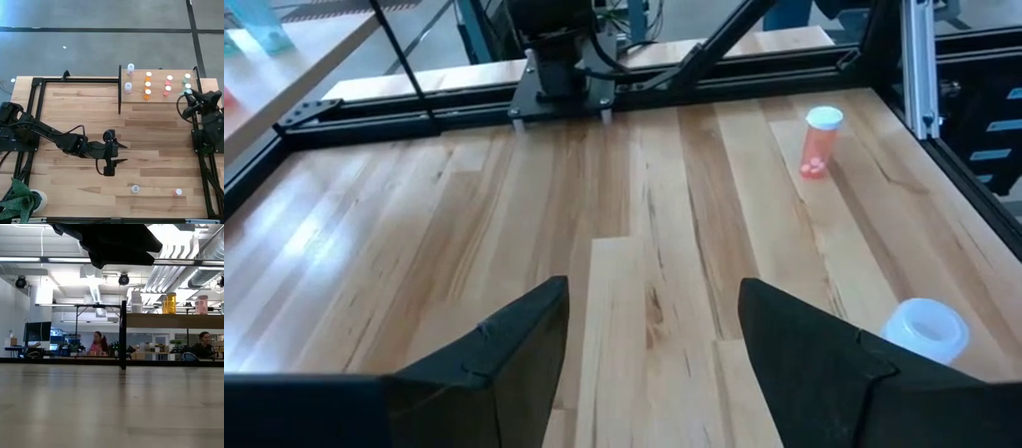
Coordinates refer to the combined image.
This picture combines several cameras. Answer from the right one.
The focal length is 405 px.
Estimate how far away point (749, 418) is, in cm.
24.6
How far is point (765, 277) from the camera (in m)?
0.314
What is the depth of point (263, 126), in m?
0.284
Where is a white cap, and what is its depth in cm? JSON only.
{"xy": [824, 118], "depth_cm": 34.6}
